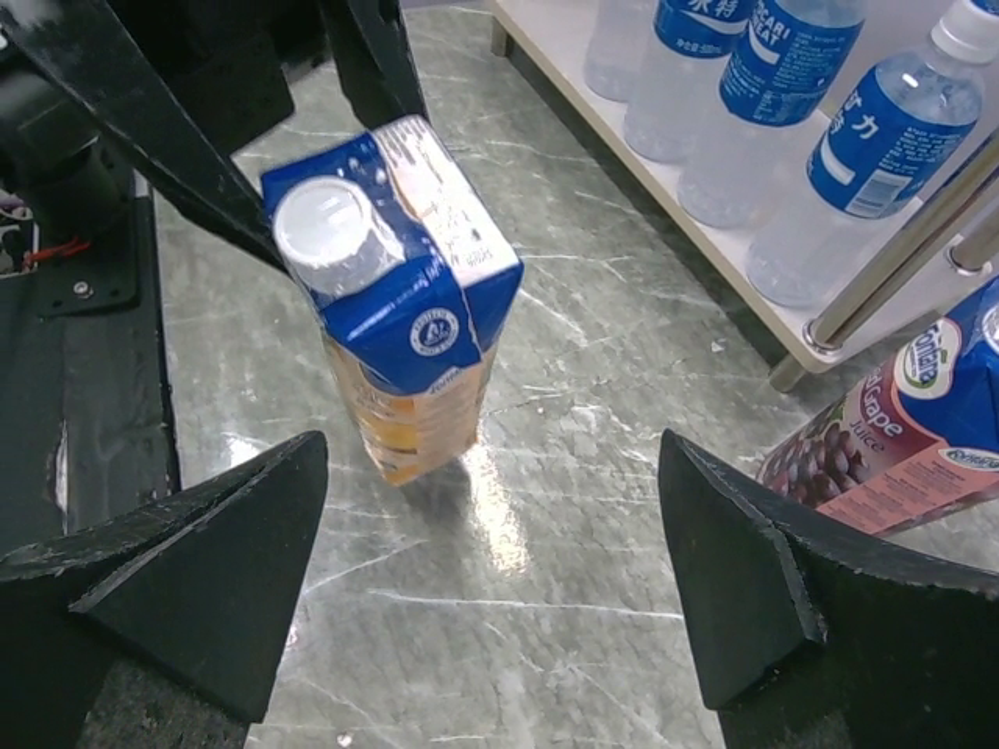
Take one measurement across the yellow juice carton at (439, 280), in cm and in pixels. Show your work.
True size ≈ 6.1 cm
Edge pixels: (323, 332), (512, 249)
Size in the image = sqrt((512 - 323)^2 + (332 - 249)^2) = 206 px
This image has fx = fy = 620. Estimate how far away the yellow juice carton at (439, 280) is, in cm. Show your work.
Distance = focal length * true size / size in the image = 620 * 6.1 / 206 = 18.4 cm
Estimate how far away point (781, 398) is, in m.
0.49
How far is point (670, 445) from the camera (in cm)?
13.7
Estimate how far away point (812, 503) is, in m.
0.36
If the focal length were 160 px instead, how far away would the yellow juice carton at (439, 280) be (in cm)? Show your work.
Distance = focal length * true size / size in the image = 160 * 6.1 / 206 = 4.7 cm
